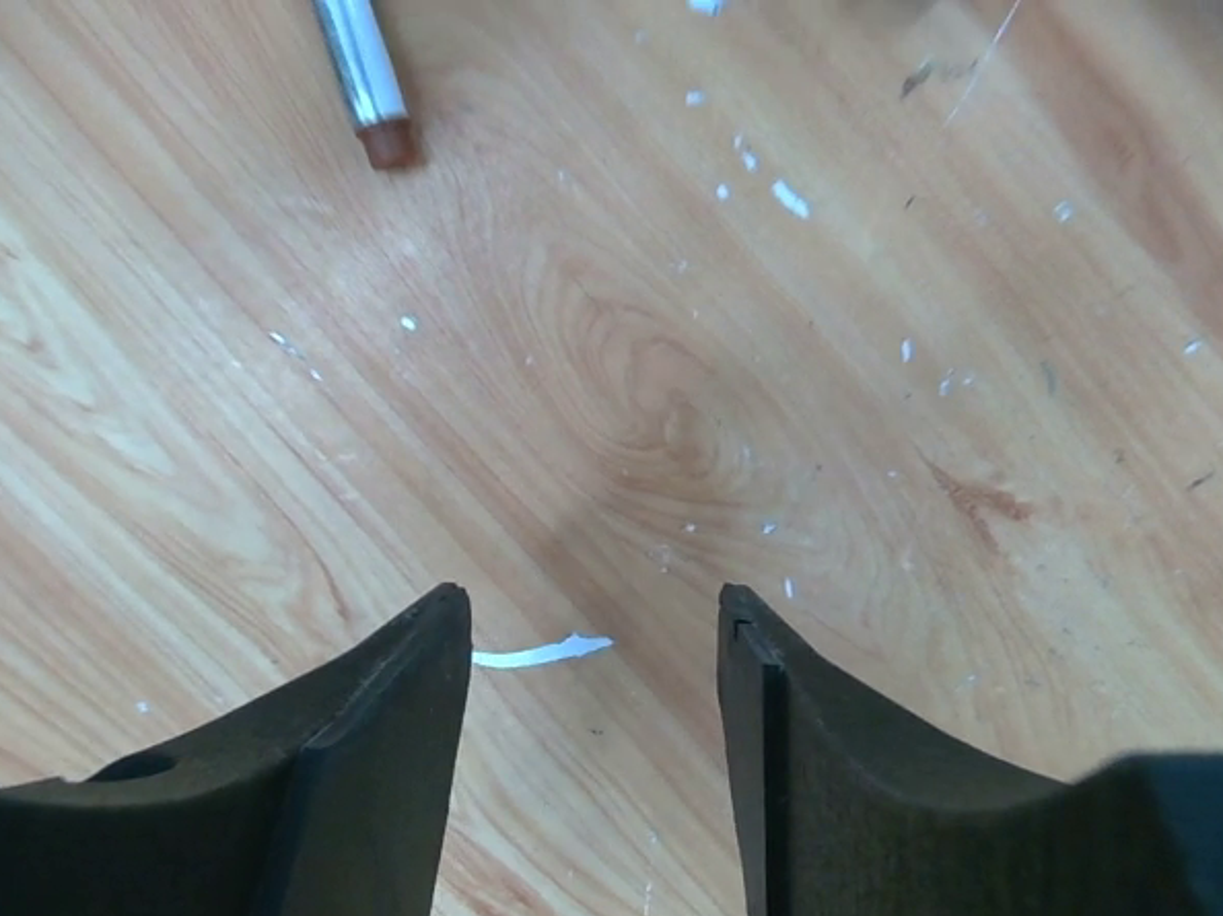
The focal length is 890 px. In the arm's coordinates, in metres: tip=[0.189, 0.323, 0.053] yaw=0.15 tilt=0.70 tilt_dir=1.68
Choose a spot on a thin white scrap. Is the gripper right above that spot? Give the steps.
Thin white scrap: at (579, 647)
Where the gripper would land: (595, 552)
Offset right in the image: about -0.004 m
Offset up in the image: about -0.022 m
Image right, in the arm's axes = (cos(yaw), sin(yaw)) = (cos(0.15), sin(0.15)) = (0.989, 0.149)
Image up, in the arm's axes = (-sin(yaw), cos(yaw)) = (-0.149, 0.989)
Move = offset right * image right + offset up * image up = -0.004 * (0.989, 0.149) + (-0.022) * (-0.149, 0.989) = (-0.001, -0.022) m
Goal = tip + move = (0.189, 0.323) + (-0.001, -0.022) = (0.188, 0.301) m
Length of the move = sqrt((-0.001)^2 + (-0.022)^2) = 0.022 m
Lined up (within 0.02 m)? 0.022 >= 0.02, so no
